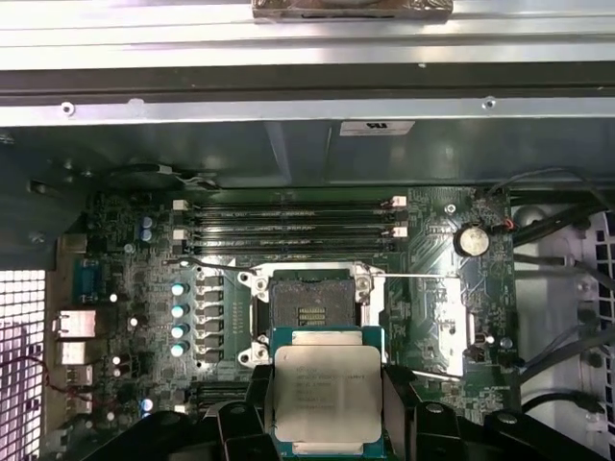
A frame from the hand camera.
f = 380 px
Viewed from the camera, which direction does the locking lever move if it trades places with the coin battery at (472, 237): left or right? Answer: Right
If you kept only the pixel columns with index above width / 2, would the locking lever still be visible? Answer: No
